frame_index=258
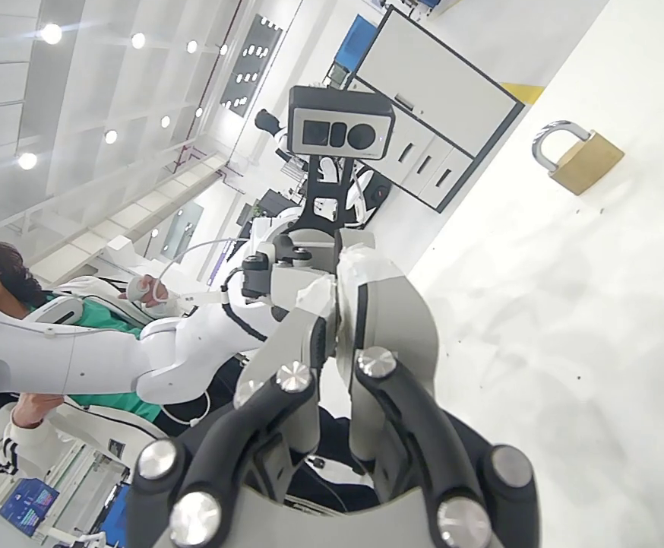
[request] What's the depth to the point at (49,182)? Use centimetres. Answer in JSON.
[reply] {"value_cm": 405.9}
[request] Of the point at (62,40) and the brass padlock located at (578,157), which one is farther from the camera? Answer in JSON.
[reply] {"value": "point at (62,40)"}
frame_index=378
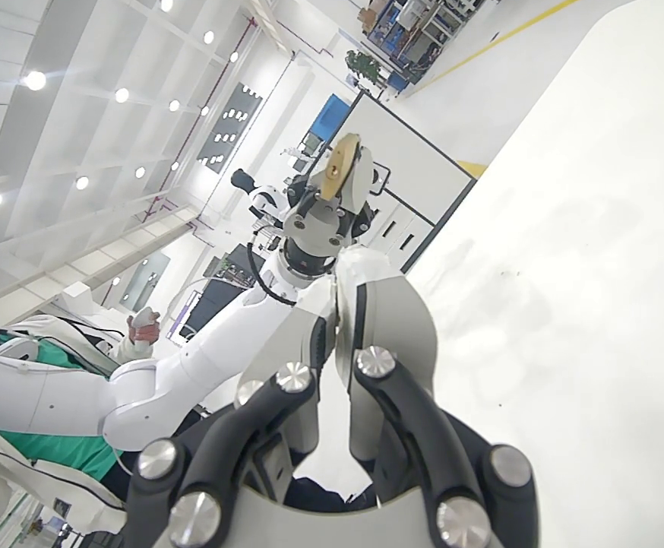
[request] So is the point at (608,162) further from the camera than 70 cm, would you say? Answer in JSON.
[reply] {"value": false}
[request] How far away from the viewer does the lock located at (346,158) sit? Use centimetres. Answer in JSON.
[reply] {"value_cm": 30.0}
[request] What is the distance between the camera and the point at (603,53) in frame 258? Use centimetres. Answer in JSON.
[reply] {"value_cm": 36.7}
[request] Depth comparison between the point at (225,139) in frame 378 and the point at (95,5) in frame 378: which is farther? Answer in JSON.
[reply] {"value": "point at (225,139) in frame 378"}
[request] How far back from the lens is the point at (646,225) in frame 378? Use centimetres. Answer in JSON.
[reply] {"value_cm": 25.5}
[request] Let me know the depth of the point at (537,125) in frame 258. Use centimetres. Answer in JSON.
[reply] {"value_cm": 42.3}
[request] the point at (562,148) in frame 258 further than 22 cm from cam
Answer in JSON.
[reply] {"value": true}
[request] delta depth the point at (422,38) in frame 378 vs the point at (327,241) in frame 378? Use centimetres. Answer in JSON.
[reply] {"value_cm": 545.3}
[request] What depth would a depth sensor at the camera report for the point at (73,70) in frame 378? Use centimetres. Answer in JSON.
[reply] {"value_cm": 362.2}
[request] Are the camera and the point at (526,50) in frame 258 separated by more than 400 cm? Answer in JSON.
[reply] {"value": false}
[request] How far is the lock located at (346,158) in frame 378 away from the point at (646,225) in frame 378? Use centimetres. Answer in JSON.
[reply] {"value_cm": 22.2}
